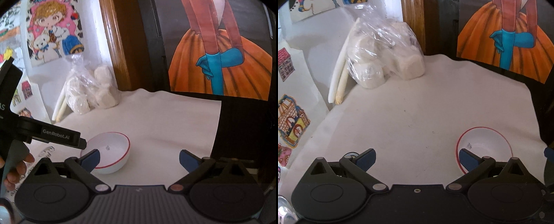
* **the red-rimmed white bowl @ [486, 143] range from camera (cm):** 18.4
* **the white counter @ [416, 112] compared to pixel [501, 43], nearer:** white counter @ [416, 112]
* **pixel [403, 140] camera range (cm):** 21.6
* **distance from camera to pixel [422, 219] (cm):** 3.8
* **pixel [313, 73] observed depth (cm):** 20.5
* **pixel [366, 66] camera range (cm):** 26.3
